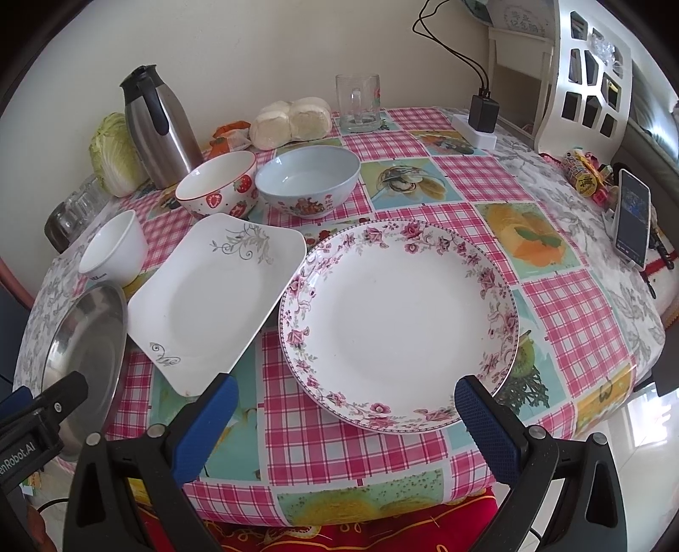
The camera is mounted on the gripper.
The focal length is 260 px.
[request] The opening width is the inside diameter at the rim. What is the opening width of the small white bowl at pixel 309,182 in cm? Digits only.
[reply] 10.9
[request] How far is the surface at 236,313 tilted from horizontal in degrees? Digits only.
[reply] 3
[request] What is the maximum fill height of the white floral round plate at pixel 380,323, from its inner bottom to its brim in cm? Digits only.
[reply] 2.4
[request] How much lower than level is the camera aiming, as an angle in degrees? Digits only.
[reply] 52
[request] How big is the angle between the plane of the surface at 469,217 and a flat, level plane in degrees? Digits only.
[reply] 0
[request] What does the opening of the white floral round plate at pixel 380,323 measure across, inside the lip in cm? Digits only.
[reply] 17.1
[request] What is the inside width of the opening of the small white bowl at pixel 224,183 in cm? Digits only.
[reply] 11.3
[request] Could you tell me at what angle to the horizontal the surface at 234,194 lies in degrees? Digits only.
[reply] 78
